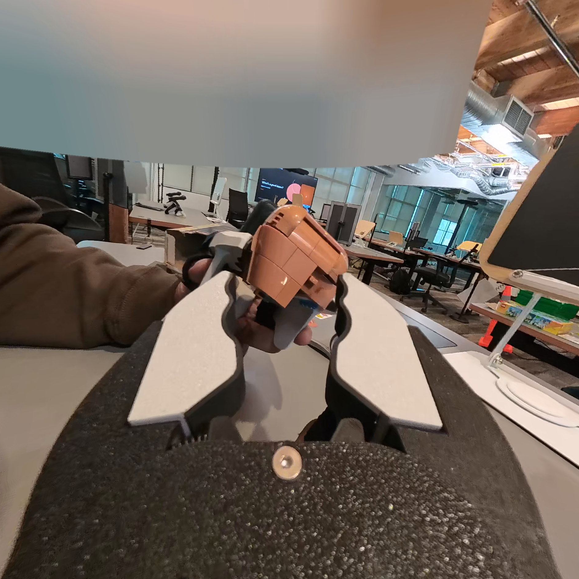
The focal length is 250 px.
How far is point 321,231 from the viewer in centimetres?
15.0

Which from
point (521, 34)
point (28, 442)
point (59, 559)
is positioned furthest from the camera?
point (521, 34)

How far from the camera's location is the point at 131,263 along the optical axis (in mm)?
517

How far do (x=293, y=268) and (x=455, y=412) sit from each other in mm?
98

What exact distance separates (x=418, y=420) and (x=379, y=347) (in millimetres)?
24

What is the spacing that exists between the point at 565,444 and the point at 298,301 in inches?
13.82

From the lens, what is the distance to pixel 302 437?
215 mm

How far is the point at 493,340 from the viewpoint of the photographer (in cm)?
164.8

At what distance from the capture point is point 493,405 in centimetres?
31.6

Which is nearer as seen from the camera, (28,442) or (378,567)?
(378,567)

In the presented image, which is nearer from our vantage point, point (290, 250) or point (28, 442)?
point (290, 250)

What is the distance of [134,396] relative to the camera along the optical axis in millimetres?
65

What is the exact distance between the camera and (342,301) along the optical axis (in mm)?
105

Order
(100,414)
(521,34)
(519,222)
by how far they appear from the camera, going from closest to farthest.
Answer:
(100,414), (519,222), (521,34)

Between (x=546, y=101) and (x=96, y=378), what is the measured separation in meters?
5.65

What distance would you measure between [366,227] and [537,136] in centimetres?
327.3

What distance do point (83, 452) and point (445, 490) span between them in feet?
0.24

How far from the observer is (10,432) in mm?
167

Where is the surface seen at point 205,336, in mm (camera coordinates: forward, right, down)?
(84, -29, 16)

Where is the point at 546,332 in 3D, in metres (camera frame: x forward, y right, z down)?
(1.244, 1.278, 0.213)

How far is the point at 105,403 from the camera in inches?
2.48

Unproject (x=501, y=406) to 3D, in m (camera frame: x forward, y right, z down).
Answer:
(0.318, 0.270, 0.149)

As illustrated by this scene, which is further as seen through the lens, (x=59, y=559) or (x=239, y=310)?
(x=239, y=310)
